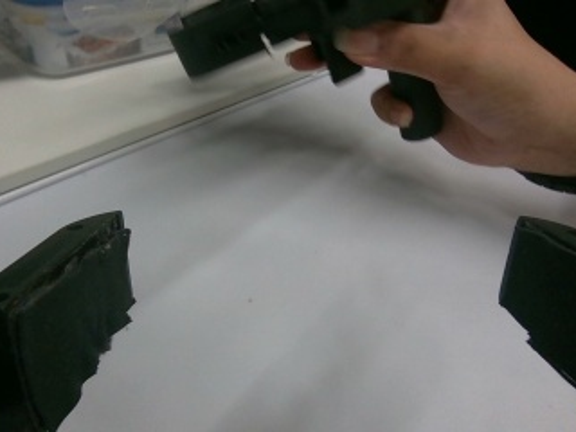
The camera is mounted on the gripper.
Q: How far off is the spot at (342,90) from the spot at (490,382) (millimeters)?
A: about 259 millimeters
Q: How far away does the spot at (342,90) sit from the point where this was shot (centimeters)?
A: about 35.1 centimeters
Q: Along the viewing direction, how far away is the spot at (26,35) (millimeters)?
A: about 212 millimeters
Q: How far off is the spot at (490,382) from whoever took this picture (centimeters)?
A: about 17.6 centimeters
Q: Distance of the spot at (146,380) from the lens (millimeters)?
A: about 141 millimeters
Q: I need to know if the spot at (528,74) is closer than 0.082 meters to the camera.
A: no
